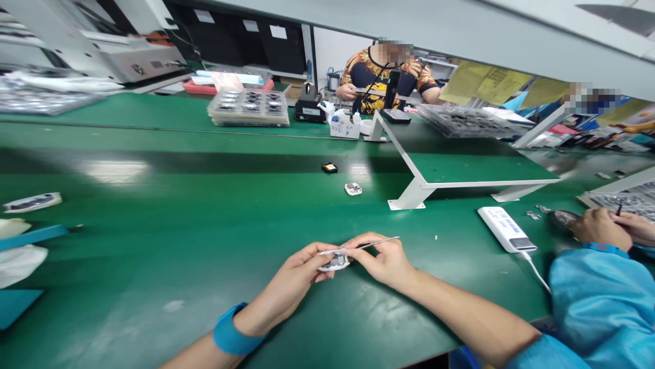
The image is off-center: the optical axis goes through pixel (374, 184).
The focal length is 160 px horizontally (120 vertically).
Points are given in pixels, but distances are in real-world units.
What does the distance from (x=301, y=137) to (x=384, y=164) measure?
0.346 m

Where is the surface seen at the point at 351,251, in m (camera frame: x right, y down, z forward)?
(-0.035, 0.134, 0.246)

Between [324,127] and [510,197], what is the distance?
2.483ft

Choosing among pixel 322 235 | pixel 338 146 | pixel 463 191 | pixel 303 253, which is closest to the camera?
pixel 303 253

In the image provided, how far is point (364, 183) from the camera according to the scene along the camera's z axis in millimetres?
475

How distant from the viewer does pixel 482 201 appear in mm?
506

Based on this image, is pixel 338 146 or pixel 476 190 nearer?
pixel 476 190

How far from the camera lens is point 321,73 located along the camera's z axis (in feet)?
7.059

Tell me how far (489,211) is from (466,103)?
518 mm

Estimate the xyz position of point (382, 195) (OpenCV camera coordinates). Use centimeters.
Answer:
(2.1, 4.2, 44.0)

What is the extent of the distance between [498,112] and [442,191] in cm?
71.8

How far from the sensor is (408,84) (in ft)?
3.086

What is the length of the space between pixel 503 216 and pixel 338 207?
1.422ft

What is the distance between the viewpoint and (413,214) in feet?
1.353

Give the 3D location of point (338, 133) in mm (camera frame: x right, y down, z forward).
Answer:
(-140, -263, 629)

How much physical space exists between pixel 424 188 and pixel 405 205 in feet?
0.307

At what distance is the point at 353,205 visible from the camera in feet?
1.317

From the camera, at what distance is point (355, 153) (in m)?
0.603

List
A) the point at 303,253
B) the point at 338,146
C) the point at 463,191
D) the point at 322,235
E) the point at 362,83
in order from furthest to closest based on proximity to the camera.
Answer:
the point at 362,83
the point at 338,146
the point at 463,191
the point at 322,235
the point at 303,253

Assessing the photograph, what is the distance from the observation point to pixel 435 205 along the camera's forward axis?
456 millimetres

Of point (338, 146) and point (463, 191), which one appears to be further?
point (338, 146)

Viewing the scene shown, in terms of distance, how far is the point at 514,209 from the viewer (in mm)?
502
